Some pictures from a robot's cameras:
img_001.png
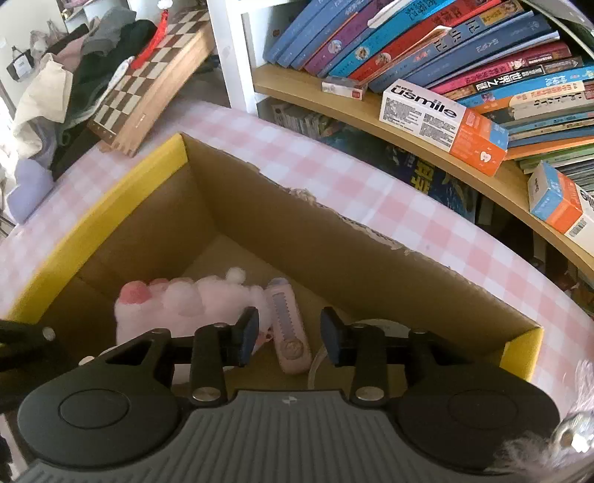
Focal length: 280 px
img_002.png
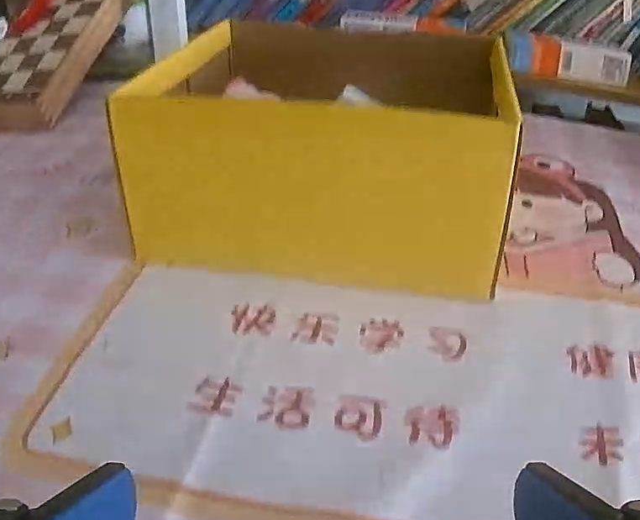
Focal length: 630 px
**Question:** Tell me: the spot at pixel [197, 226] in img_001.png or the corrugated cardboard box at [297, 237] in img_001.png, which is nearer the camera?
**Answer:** corrugated cardboard box at [297, 237] in img_001.png

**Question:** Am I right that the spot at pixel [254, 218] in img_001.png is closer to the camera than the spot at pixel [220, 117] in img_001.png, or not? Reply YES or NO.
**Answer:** YES.

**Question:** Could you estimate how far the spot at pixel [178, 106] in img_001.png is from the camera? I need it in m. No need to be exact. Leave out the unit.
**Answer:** 0.40

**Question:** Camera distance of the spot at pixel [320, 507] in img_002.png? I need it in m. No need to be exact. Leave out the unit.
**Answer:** 0.25

